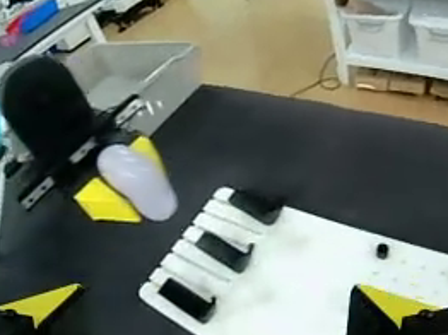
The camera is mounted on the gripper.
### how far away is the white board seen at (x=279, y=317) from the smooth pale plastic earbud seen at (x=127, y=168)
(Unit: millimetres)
Around 183 millimetres

